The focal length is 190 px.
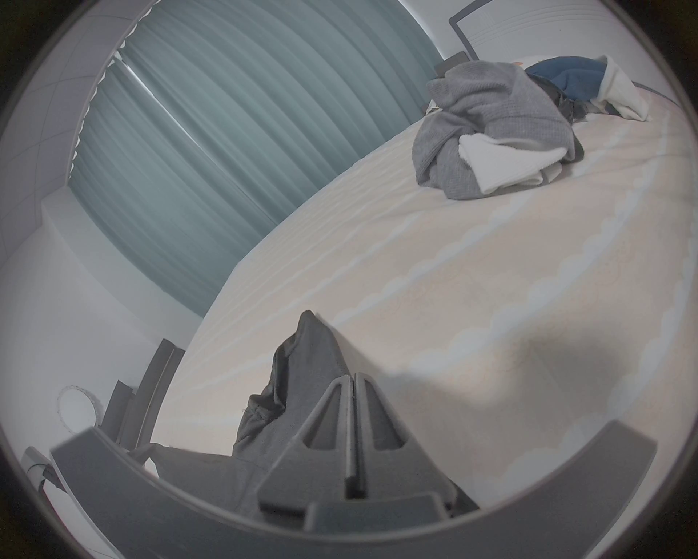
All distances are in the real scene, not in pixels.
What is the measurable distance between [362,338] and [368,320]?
1.7cm

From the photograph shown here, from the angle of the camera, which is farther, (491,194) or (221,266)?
(221,266)

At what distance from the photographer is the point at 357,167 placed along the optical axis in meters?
0.769

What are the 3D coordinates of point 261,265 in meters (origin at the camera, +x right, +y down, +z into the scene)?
(-0.309, -0.048, 0.634)

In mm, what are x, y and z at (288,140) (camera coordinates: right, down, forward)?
(-396, -912, 1033)

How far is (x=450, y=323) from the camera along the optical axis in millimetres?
114

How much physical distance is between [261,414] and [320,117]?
4.677ft

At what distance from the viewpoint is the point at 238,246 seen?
4.788 ft

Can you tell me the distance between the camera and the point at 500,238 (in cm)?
12.4

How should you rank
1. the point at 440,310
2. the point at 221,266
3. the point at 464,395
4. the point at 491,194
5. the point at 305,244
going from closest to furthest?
the point at 464,395 < the point at 440,310 < the point at 491,194 < the point at 305,244 < the point at 221,266

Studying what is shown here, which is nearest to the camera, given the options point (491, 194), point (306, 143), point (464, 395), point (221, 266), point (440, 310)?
point (464, 395)

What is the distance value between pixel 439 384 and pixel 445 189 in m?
0.208

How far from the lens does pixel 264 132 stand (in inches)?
38.63

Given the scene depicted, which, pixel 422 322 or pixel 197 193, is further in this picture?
pixel 197 193

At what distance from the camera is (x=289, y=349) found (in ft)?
0.607

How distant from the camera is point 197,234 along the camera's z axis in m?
1.336

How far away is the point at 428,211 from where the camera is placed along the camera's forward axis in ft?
0.674

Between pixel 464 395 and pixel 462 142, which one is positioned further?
pixel 462 142

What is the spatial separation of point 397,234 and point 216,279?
1.990m

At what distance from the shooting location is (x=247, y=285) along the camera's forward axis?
590 millimetres

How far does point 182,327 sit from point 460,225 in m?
2.593

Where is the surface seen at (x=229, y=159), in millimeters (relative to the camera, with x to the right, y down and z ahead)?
(-834, -841, 1046)

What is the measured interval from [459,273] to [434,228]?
6.8 cm
